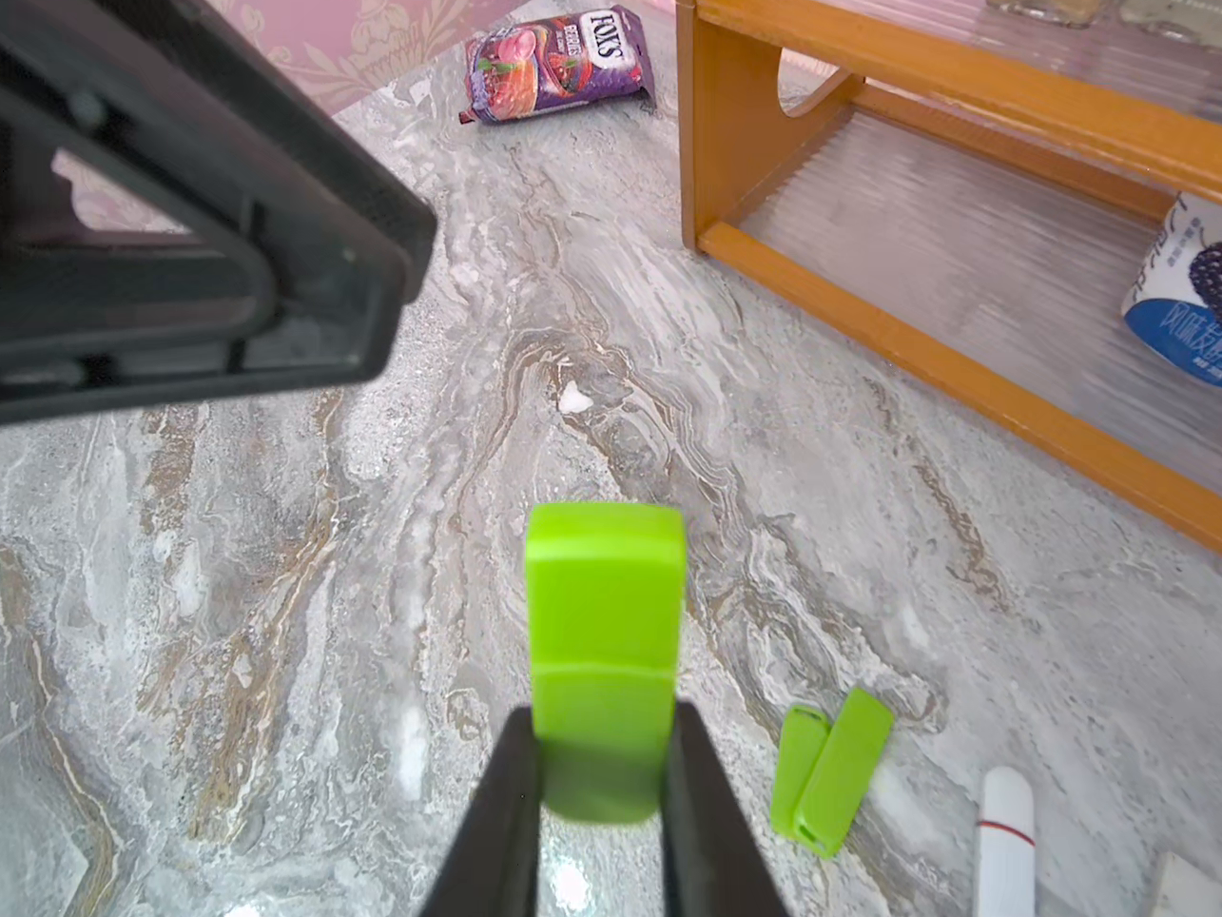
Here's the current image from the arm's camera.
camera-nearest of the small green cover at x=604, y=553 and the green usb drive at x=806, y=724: The small green cover.
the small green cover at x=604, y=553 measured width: 18 millimetres.
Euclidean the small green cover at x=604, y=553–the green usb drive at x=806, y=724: 237 millimetres.
